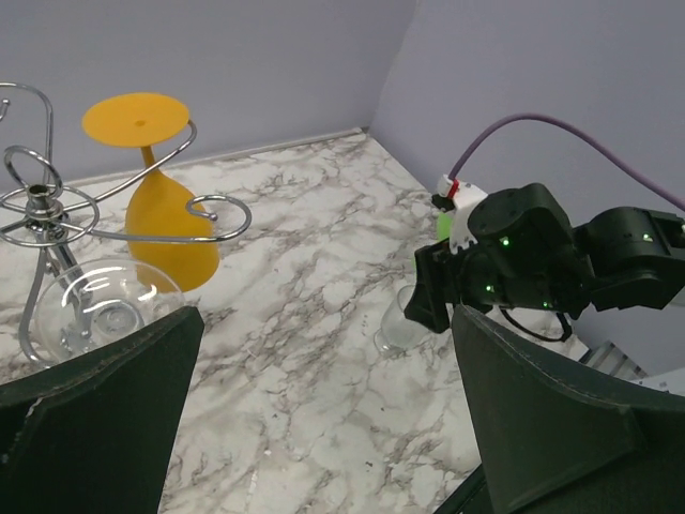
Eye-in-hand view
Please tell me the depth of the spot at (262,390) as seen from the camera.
56.4cm.
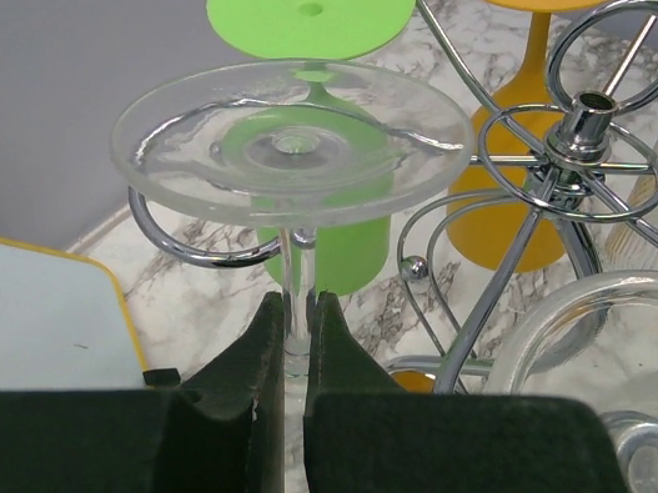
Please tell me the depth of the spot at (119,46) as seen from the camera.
45.6cm.
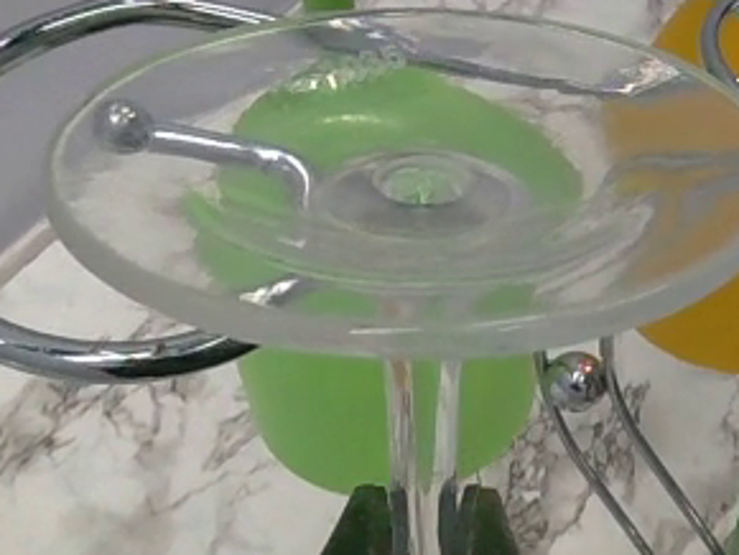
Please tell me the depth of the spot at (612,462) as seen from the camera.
46.5cm.
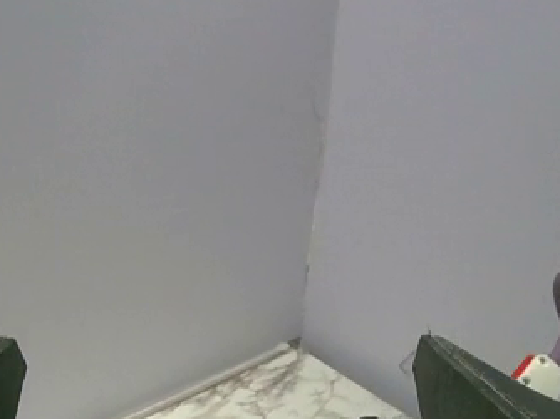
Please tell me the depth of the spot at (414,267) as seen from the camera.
96.5cm.
